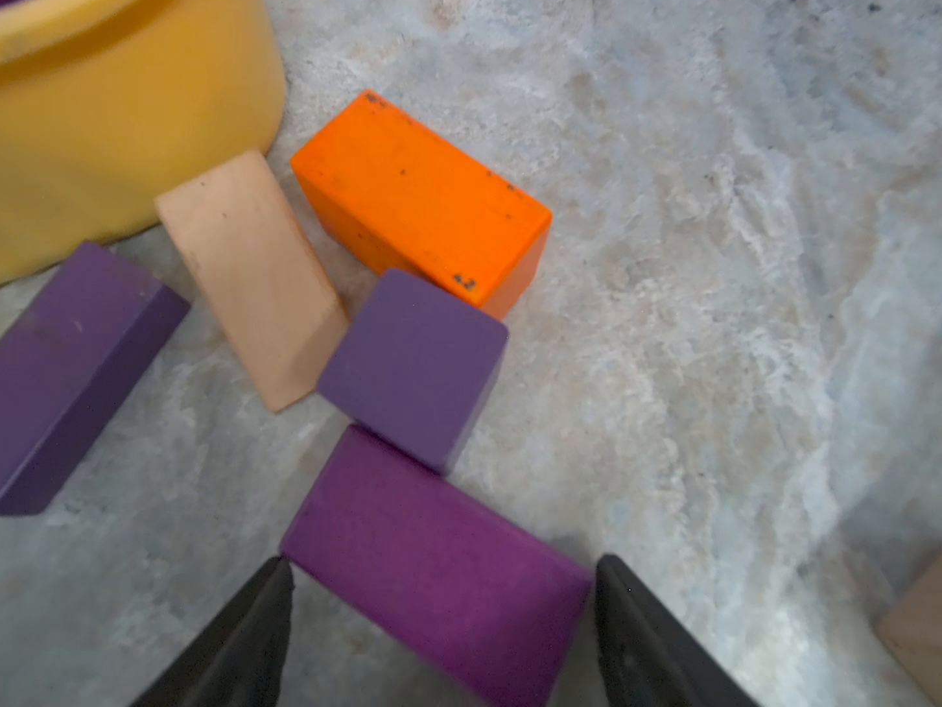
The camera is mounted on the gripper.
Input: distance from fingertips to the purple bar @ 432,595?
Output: about 1.1 centimetres
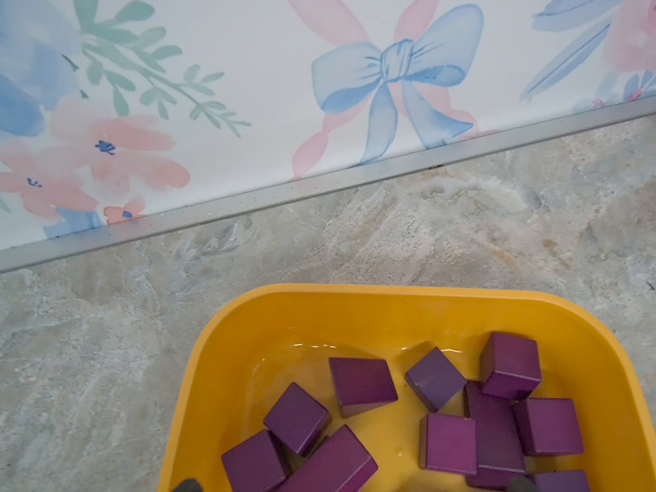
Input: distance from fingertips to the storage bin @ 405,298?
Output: about 13.1 centimetres
